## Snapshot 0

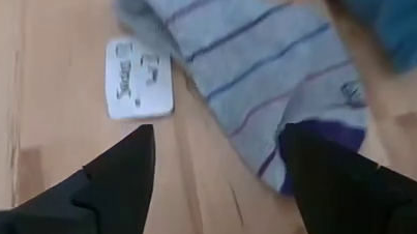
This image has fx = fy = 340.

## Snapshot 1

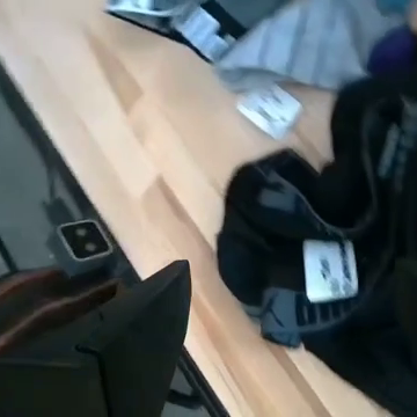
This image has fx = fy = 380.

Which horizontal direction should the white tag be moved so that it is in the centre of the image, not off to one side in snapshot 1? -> left
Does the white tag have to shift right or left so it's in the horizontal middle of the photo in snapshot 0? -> right
